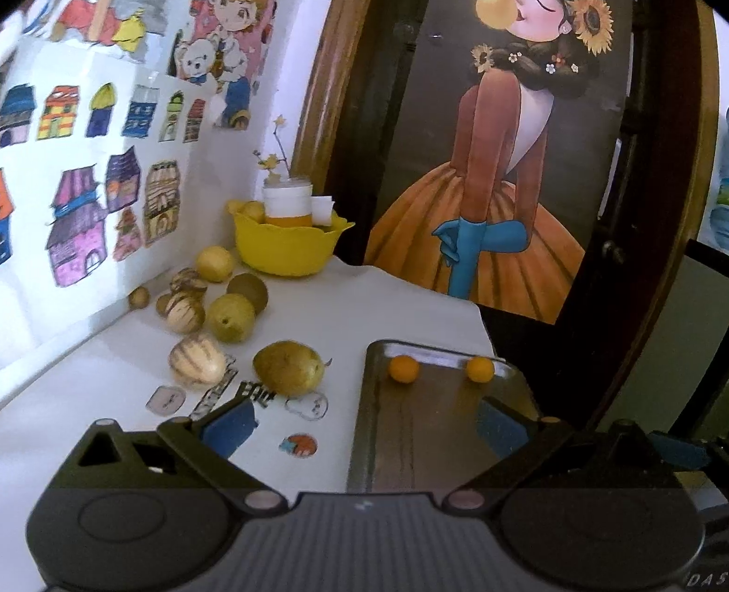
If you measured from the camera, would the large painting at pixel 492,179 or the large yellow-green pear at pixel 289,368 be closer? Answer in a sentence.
Pretty sure it's the large yellow-green pear.
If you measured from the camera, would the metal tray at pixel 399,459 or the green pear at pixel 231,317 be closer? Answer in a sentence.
Pretty sure it's the metal tray.
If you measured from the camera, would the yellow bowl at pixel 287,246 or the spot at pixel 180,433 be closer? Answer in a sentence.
Pretty sure it's the spot at pixel 180,433.
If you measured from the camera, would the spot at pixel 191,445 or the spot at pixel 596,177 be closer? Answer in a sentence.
Pretty sure it's the spot at pixel 191,445.
